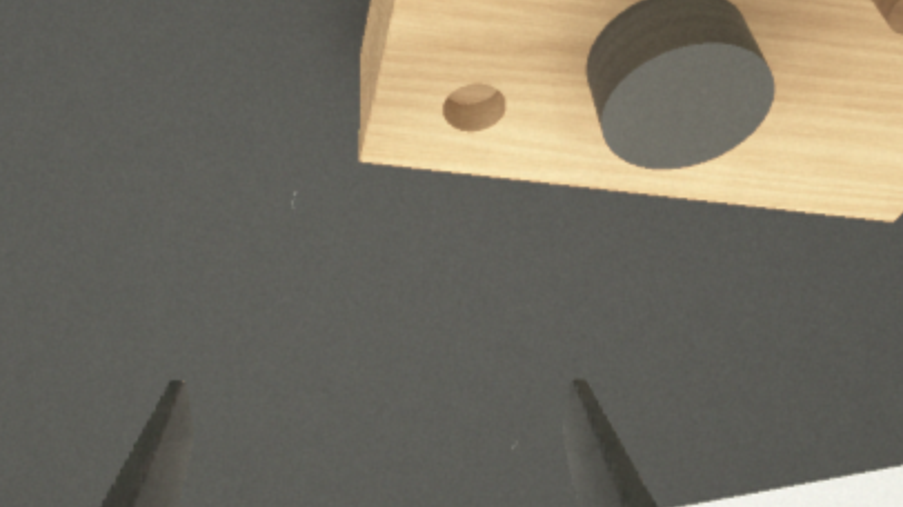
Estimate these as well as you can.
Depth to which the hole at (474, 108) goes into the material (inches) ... 0.4
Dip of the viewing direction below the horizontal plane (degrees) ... 38
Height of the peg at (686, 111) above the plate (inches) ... 0.7
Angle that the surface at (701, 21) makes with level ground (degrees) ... 90
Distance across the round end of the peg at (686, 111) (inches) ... 1.4
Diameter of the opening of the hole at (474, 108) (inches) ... 0.6
